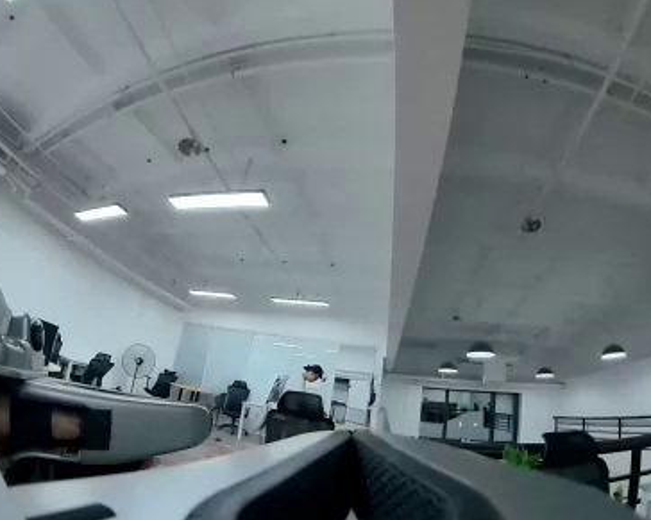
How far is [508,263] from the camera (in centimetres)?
282.3

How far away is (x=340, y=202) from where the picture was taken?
9.656ft

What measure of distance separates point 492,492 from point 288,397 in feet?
6.432

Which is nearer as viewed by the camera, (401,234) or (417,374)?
(401,234)

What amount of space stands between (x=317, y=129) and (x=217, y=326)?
14.732ft

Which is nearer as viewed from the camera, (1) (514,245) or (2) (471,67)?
(2) (471,67)

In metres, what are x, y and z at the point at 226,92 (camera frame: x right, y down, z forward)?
(-0.835, -1.410, 2.089)

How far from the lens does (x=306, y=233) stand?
345.0 cm

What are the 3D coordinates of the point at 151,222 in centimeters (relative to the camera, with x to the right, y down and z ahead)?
(-255.6, -60.3, 370.5)

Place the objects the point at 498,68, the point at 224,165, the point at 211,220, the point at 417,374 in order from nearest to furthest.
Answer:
1. the point at 498,68
2. the point at 224,165
3. the point at 211,220
4. the point at 417,374

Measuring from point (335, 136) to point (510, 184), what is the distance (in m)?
1.626

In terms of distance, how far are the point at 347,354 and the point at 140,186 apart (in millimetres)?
4258

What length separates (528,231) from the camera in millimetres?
2399

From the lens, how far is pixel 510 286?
314.0 centimetres

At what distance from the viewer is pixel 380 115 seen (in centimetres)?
205.9

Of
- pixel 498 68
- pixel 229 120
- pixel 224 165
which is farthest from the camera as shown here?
pixel 224 165

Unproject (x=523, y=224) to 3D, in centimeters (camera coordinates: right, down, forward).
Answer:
(199.7, -42.3, 237.2)

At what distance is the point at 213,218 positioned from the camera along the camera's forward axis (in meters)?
3.443

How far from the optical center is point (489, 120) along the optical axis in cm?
179.6

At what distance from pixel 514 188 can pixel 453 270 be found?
130.8cm

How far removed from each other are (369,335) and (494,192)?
137.85 inches

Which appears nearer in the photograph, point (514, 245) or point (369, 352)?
point (514, 245)

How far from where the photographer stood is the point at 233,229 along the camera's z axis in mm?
3587
